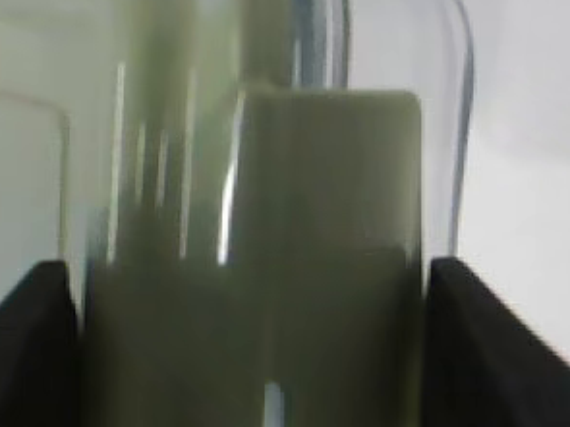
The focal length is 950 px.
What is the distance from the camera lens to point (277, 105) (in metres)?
0.092

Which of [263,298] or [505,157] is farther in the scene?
[505,157]

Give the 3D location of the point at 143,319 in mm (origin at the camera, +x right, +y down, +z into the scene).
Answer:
(-15, 11, 100)

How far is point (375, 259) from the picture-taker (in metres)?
0.102

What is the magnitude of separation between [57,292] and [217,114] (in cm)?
2.9

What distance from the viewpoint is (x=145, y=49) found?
0.096 meters

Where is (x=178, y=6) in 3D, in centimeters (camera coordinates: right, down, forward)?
(-1.1, -2.1, 9.5)

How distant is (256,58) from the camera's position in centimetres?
9.3

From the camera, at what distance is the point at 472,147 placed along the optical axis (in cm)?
25.7

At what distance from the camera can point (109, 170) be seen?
102mm

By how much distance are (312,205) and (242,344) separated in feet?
0.051

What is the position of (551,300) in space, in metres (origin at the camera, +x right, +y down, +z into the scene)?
(0.067, 0.022, 0.246)

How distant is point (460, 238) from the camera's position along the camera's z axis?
26.2cm

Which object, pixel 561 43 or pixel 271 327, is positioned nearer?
pixel 271 327

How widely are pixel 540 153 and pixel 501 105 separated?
16 mm

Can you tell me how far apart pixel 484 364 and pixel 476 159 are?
16.9 centimetres

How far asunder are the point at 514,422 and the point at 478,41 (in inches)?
7.18

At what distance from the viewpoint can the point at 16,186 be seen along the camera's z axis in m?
0.124

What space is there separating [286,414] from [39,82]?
0.050 m

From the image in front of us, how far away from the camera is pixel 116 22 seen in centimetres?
9.8
